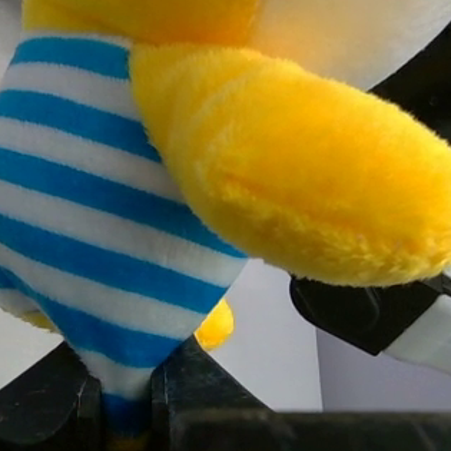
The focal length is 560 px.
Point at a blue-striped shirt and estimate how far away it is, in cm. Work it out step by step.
Location: (85, 235)
Edge pixels: (6, 75), (163, 359)
Size in the image = √((163 − 6)² + (359 − 75)²) = 325 px
Real size ≈ 5.7 cm
Depth = focal length × real size ÷ size in the image = 560 × 5.7 ÷ 325 = 9.8 cm
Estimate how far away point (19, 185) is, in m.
0.092
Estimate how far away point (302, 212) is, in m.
0.066
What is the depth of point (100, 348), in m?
0.094
